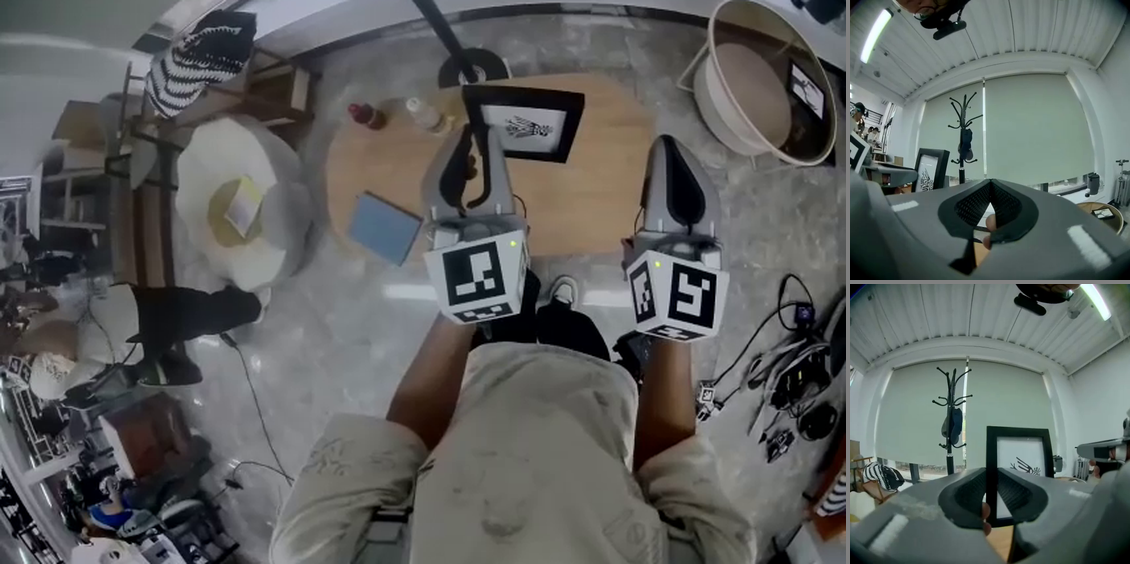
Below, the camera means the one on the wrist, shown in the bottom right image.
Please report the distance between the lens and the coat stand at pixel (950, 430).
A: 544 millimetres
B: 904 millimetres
A
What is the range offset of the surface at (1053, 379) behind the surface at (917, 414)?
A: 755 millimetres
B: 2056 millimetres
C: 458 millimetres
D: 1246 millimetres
C
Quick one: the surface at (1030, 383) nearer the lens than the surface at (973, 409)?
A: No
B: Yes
A
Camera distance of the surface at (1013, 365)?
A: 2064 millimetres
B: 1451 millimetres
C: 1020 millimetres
B
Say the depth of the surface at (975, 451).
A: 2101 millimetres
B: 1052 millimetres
B
